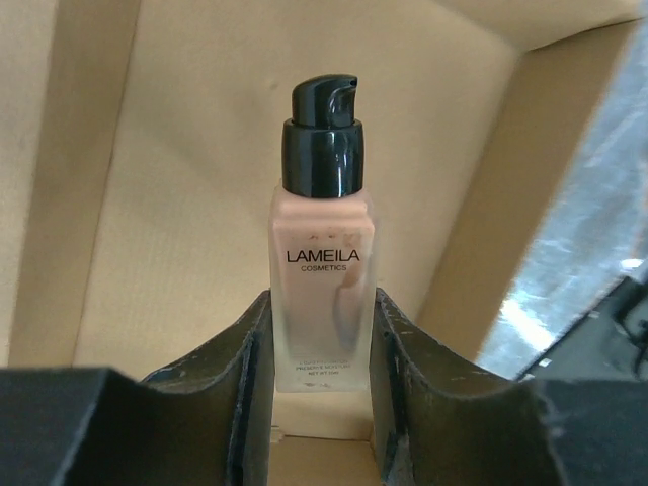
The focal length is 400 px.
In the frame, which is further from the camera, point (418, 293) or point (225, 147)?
point (418, 293)

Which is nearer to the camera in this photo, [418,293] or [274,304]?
[274,304]

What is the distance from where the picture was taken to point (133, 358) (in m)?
0.208

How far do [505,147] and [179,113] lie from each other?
0.516 feet

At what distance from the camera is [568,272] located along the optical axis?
0.830 feet

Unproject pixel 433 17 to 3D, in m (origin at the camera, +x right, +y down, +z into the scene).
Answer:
(0.050, -0.108, 0.188)

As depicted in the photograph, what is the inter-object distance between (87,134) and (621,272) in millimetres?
312

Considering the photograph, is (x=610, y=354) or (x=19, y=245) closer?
(x=19, y=245)

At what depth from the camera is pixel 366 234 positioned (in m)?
0.111

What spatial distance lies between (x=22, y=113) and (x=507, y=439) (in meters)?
0.140

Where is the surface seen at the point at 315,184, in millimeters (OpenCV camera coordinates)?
(-4, -16, 108)

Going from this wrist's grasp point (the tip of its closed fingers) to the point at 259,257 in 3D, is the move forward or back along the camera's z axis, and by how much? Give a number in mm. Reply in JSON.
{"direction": "forward", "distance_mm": 56}

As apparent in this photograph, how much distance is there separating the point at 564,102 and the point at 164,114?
0.175 metres

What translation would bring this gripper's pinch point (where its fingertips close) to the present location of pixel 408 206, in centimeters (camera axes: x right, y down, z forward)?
(4.4, -3.9, 6.4)

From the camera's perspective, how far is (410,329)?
10.4 cm

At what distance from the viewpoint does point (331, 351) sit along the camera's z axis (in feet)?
0.426

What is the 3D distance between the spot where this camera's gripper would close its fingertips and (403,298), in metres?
0.093

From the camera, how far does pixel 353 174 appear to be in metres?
0.111

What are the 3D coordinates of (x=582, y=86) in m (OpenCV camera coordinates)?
(0.105, -0.065, 0.163)

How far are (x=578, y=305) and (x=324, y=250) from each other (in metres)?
0.229

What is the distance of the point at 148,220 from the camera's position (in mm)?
188

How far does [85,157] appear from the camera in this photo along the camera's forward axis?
15.0cm

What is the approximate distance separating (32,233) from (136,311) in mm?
83

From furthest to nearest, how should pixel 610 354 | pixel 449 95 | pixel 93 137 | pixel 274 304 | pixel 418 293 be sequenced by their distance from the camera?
pixel 610 354
pixel 418 293
pixel 449 95
pixel 93 137
pixel 274 304

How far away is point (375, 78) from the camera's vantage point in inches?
7.49

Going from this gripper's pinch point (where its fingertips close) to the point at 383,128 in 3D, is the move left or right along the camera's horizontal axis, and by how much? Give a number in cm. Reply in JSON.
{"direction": "right", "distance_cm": 2.8}

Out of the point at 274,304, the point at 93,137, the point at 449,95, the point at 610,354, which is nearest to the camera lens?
the point at 274,304
